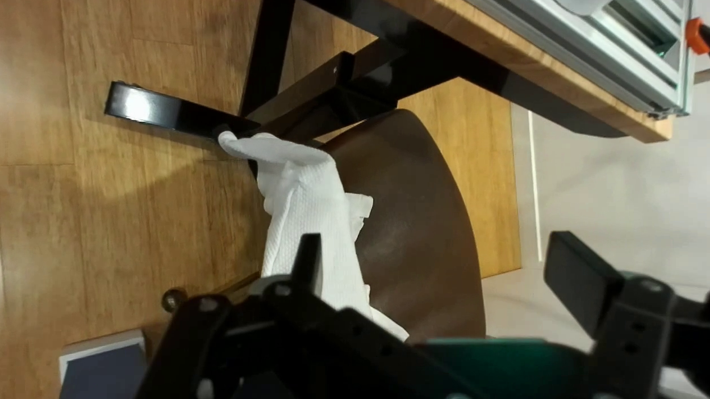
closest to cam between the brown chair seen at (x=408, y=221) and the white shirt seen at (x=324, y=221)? The white shirt
